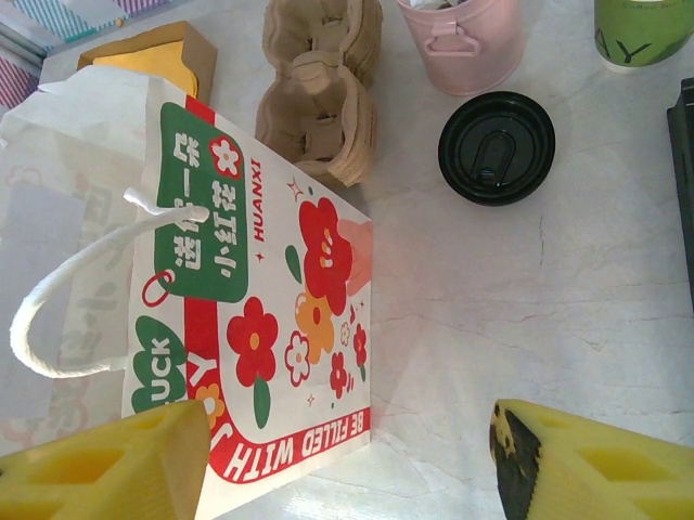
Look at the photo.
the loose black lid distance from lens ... 35.8 cm.
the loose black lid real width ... 9.0 cm.
